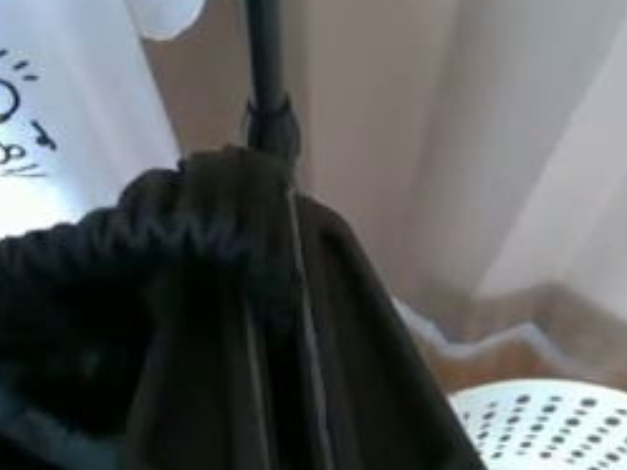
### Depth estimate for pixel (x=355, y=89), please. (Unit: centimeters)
83.0 centimeters

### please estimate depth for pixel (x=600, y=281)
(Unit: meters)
1.081 meters

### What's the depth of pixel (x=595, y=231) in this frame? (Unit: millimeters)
997 millimeters

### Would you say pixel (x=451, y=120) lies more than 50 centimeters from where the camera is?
yes

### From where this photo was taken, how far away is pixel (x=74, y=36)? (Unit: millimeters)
611 millimeters

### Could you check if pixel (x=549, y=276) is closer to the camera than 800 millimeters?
no

